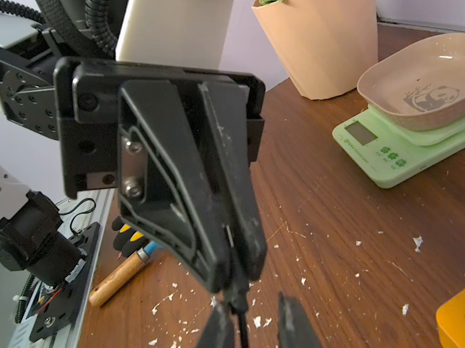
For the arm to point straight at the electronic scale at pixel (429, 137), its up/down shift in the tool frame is 0.044 metres down.
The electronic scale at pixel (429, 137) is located 0.304 metres from the end effector's fingertips.
